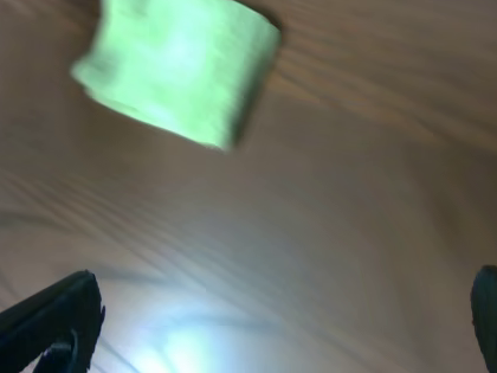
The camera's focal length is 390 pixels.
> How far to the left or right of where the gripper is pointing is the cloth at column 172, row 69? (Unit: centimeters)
Roughly 9.4cm to the left.
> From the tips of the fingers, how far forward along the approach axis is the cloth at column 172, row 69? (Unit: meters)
Close to 0.262m.
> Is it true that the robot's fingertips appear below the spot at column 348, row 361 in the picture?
No.
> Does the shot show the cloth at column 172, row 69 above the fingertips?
Yes.
